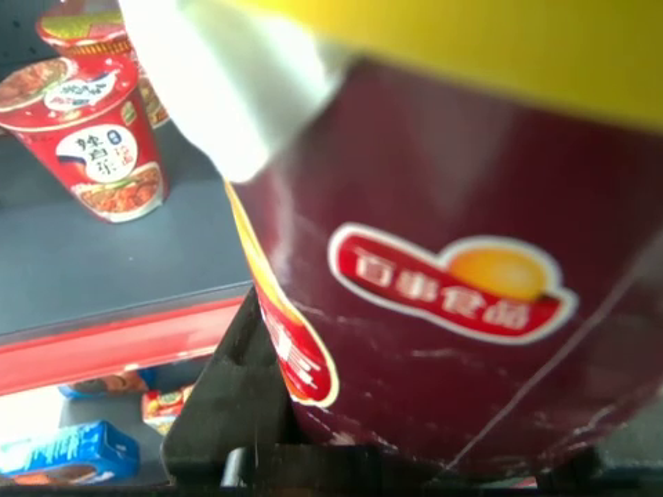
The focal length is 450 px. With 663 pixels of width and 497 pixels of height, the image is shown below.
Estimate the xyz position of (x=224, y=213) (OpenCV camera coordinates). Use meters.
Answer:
(-0.087, -0.029, 0.384)

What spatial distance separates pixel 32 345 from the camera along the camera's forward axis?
0.32 m

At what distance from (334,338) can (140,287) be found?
0.32 metres

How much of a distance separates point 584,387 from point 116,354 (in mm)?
340

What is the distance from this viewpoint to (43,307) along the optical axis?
338mm

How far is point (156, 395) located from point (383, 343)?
0.65 meters

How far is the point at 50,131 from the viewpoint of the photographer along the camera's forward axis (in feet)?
0.99

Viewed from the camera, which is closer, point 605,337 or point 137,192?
point 605,337

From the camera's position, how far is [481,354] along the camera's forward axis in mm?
46

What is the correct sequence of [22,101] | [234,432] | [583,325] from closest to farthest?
[583,325], [234,432], [22,101]

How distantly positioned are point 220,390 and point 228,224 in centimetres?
30.9

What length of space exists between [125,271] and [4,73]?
266 mm

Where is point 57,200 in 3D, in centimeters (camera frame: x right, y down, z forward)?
(-23.2, -4.0, 40.6)

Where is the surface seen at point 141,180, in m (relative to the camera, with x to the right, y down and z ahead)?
(-0.143, -0.052, 0.359)

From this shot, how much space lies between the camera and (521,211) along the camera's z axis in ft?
0.12

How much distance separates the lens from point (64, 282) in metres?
0.35

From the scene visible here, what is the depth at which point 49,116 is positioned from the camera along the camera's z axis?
30.5 centimetres

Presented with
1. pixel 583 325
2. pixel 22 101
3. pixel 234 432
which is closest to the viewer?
pixel 583 325

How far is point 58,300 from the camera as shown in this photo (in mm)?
341

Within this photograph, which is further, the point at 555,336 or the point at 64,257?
the point at 64,257

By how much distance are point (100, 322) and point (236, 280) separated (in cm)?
9.6

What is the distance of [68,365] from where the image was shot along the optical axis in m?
0.33

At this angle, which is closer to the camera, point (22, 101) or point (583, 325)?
point (583, 325)
